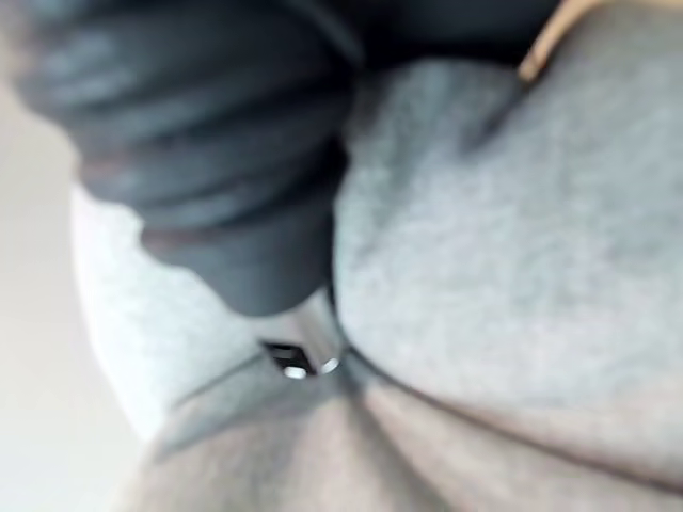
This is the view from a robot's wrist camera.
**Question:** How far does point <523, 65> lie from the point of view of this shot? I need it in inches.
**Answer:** I'd say 3.3 in.

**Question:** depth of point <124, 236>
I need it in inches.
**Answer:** 3.2 in from the camera.

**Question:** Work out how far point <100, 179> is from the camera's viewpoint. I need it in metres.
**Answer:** I'd estimate 0.059 m.

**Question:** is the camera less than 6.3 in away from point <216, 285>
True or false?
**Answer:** true

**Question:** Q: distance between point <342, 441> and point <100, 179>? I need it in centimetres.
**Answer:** Around 7.7 cm.

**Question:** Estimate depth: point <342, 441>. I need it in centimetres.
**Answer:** That's 7.9 cm.

